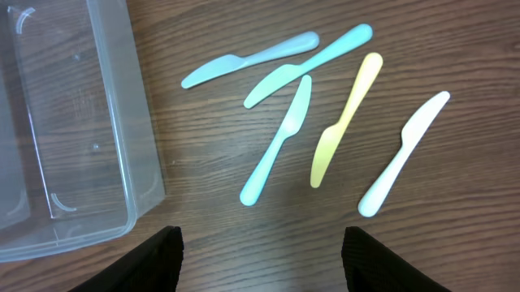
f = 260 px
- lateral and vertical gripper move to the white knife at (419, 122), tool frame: Right: 18.8 centimetres and down: 3.2 centimetres
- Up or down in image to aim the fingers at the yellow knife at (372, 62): Up
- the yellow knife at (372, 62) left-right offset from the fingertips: Right: 13.3 centimetres
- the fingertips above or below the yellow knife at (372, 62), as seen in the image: Below
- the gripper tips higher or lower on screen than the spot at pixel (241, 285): Higher
